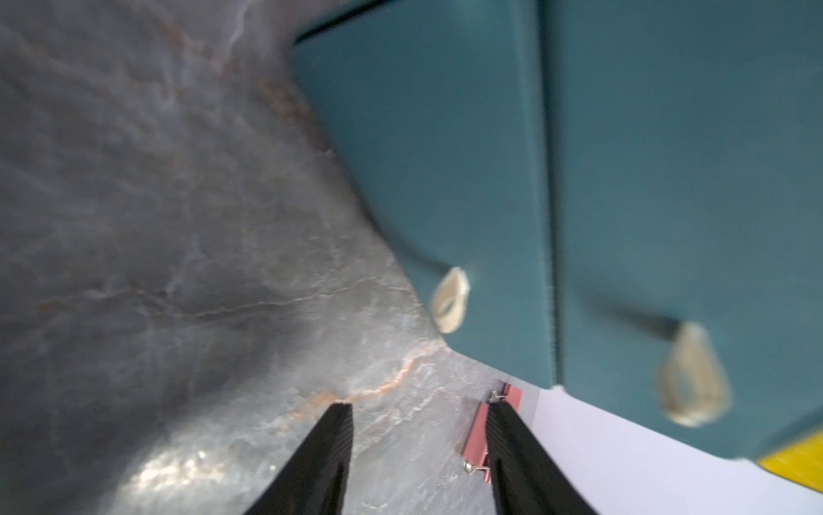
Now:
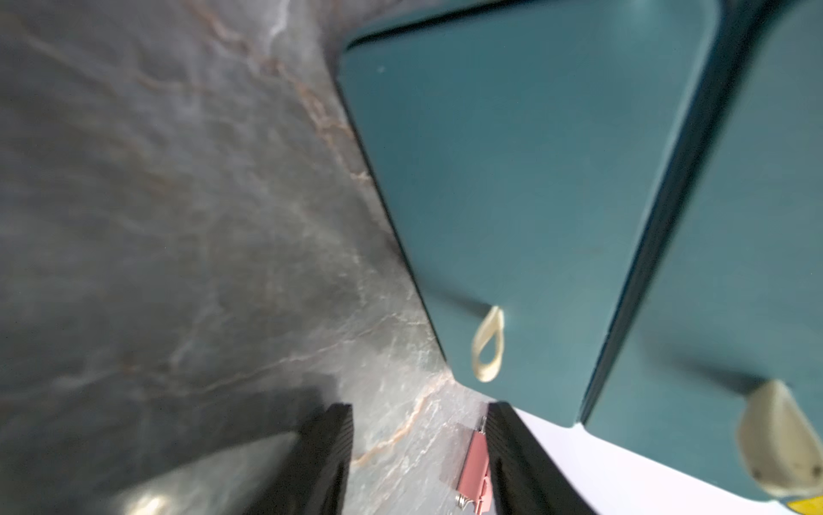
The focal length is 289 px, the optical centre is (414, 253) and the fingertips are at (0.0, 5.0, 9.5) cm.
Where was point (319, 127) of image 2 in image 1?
[281, 112]
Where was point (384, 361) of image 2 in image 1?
[364, 318]
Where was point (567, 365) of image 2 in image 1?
[528, 323]
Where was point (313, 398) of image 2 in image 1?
[292, 338]
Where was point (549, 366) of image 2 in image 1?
[513, 326]
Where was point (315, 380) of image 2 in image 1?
[293, 324]
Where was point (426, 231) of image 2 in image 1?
[385, 200]
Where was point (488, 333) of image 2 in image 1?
[450, 291]
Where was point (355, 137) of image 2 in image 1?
[317, 119]
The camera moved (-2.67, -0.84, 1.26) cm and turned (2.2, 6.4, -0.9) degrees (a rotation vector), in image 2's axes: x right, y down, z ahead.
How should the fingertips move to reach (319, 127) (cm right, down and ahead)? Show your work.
Same point in image 1: (281, 112)
Lens distortion: small
Without the rotation = (281, 112) rotated by (-2.2, -6.4, 0.9) degrees = (245, 115)
Shift in x = 245 - 319 = -74 px
Pixels from centre = 245 - 414 = -169 px
Depth = (focal length · move right - pixels from centre · move ahead) / shift = (289 · (-2.67) - (-169) · 1.26) / (-74) = (-771.63 - (-212.94)) / (-74) = -558.69 / (-74) = 7.5 cm
Right of the camera ≈ -2.5 cm
Down from the camera ≈ -3.1 cm
From the fingertips = (right, down, depth) - fingertips = (-2.5, -3.1, 7.5) - (0.0, 5.0, 9.5) = (-2.5, -8.1, -2.0) cm
Is that point where the fingertips would close? no
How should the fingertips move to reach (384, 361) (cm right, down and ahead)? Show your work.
Same point in image 1: (364, 318)
Lens distortion: small
Without the rotation = (364, 318) rotated by (-2.2, -6.4, 0.9) degrees = (328, 331)
Shift in x = 328 - 384 = -56 px
Pixels from centre = 328 - 414 = -86 px
Depth = (focal length · move right - pixels from centre · move ahead) / shift = (289 · (-2.67) - (-86) · 1.26) / (-56) = (-771.63 - (-108.36)) / (-56) = -663.27 / (-56) = 11.8 cm
Right of the camera ≈ -1.3 cm
Down from the camera ≈ 4.1 cm
From the fingertips = (right, down, depth) - fingertips = (-1.3, 4.1, 11.8) - (0.0, 5.0, 9.5) = (-1.3, -0.9, 2.3) cm
Is that point where the fingertips would close? no
